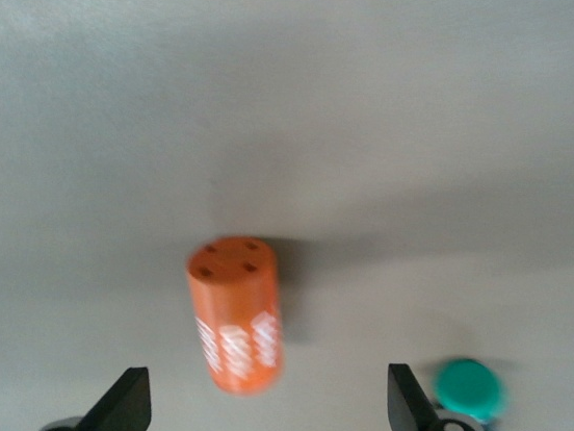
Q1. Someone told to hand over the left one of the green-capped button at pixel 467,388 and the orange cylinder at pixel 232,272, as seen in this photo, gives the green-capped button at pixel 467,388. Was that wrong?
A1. Yes

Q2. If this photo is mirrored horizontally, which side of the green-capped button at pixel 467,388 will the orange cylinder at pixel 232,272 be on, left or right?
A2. Right

